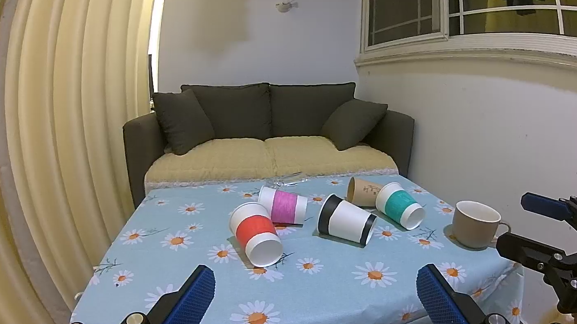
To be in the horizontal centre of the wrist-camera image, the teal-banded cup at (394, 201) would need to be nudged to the left.
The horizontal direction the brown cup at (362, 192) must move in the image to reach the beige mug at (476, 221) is right.
